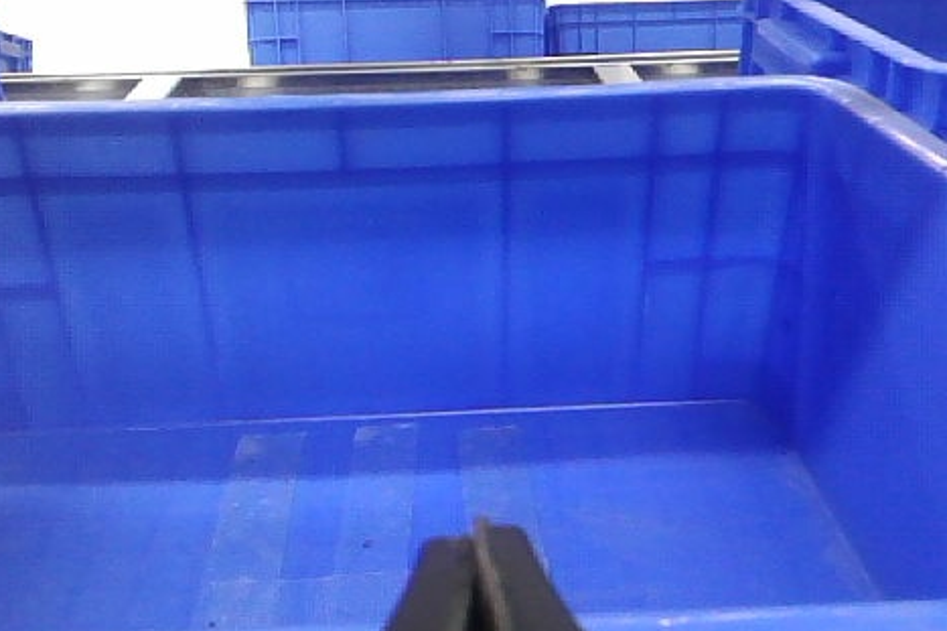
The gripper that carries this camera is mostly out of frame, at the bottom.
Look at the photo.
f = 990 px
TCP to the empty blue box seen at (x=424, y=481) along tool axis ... 27.5cm
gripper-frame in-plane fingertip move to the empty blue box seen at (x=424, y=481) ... left by 1.6cm / down by 13.5cm
